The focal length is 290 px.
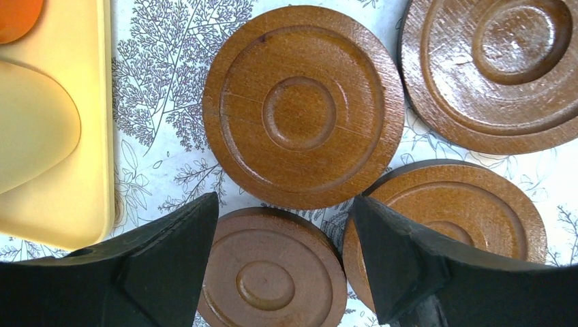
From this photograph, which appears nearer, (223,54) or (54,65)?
(223,54)

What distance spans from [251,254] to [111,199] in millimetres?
100

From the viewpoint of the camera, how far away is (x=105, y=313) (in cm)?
6.2

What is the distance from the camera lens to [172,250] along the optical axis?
3.72 inches

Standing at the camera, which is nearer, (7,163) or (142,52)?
(7,163)

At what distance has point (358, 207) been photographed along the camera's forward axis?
14.4 centimetres

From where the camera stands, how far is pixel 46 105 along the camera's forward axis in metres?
0.17

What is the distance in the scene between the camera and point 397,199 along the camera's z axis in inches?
6.39

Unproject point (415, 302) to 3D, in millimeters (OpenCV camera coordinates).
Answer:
(34, 37, 79)

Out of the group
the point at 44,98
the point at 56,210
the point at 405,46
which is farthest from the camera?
the point at 56,210

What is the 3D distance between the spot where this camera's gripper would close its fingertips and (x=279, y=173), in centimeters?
2.6

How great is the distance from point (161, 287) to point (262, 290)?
0.13 metres

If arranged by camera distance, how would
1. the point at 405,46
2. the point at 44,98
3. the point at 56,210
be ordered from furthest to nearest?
the point at 56,210, the point at 44,98, the point at 405,46

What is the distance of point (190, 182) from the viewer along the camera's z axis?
0.19 metres

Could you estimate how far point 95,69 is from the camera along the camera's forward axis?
0.18 m

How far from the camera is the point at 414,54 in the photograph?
141 millimetres

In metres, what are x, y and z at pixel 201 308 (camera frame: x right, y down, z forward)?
(-0.064, 0.102, 0.208)

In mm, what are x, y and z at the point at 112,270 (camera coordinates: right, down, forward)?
(-38, 22, 63)

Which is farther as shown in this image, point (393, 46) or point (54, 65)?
point (54, 65)

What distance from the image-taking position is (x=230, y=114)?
166 millimetres

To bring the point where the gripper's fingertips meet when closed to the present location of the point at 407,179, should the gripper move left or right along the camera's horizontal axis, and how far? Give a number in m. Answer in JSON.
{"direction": "right", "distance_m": 0.065}

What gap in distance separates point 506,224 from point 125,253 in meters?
0.18

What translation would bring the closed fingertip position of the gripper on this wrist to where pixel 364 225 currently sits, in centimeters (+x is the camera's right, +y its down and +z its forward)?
(3.6, 0.8, -1.6)

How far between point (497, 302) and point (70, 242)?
254 millimetres

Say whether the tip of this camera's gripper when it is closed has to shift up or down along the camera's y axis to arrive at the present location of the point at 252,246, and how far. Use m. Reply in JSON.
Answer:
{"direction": "down", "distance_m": 0.033}

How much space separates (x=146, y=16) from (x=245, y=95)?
0.07 meters
